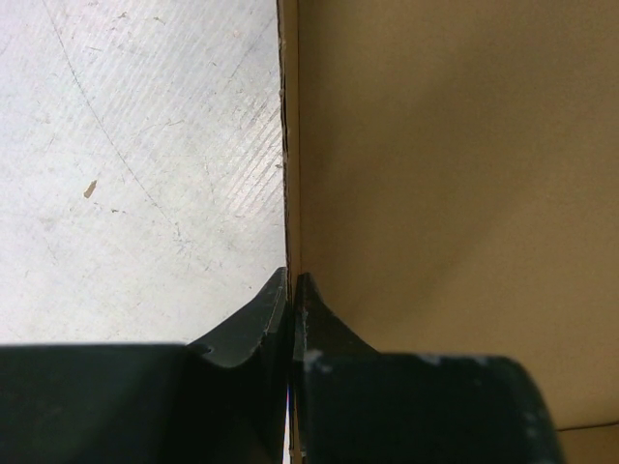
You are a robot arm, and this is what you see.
Estimate the camera's range to point (310,40). Measure in millimetres. Answer in a sentence. -> In camera coordinates, point (310,40) has a depth of 163 millimeters.
distance camera point (452,157)
Measure in millimetres. Answer in a sentence. -> Seen from the camera, point (452,157) lies at a depth of 177 millimeters.
Determine whether point (520,75) is positioned farther from the camera than point (260,250). Yes or no? -> no
How far is point (202,208) from where the picture was taken? Measure in millimetres. Answer in a sentence. -> Seen from the camera, point (202,208) lies at a depth of 203 millimeters.
In the actual world, point (310,40) is how far from point (452,157)? Measure in millimetres. Answer in a sentence. -> The distance separating point (310,40) and point (452,157) is roughly 82 millimeters.
Which object, point (580,279) or point (82,421), has more distance to the camera? Answer in a sentence. -> Between point (82,421) and point (580,279), the one that lies farther from the camera is point (580,279).
dist point (82,421) to point (202,208)? Measure in millimetres. Answer in a sentence. -> Point (82,421) and point (202,208) sit about 180 millimeters from each other.
What is the direct line distance between point (580,279) and point (260,250)? Measure in millimetres. Answer in a sentence. -> In the real scene, point (580,279) and point (260,250) are separated by 168 millimeters, point to point.
